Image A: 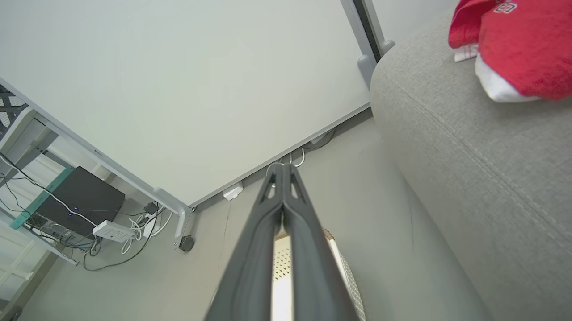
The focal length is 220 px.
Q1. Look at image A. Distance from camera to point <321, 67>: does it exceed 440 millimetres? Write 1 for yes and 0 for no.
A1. 1

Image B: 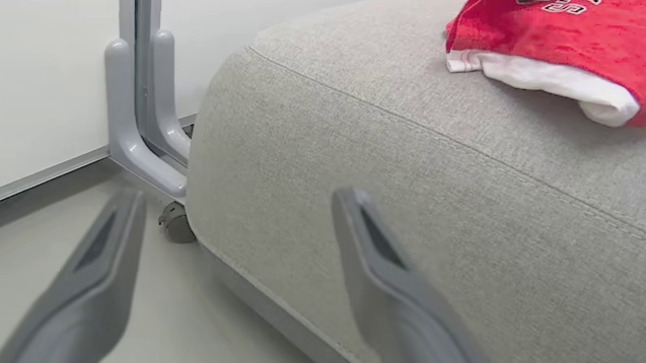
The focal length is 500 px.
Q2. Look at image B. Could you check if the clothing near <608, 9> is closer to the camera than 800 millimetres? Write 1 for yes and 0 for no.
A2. 1

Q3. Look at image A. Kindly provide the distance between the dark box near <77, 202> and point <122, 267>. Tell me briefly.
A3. roughly 786 millimetres

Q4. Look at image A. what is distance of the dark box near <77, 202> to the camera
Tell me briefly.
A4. Its depth is about 1548 millimetres.

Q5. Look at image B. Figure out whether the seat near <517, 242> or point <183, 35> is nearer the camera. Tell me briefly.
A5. The seat near <517, 242>, it seems.

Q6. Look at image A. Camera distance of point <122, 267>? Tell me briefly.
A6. That's 1164 millimetres.

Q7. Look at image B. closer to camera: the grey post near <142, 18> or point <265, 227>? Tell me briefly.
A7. It's point <265, 227>.

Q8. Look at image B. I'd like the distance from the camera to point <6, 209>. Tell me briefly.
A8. Close to 672 millimetres.

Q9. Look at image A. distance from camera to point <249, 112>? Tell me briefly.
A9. Depth: 757 millimetres.

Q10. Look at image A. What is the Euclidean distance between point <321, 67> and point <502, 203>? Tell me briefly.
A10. That's roughly 608 millimetres.

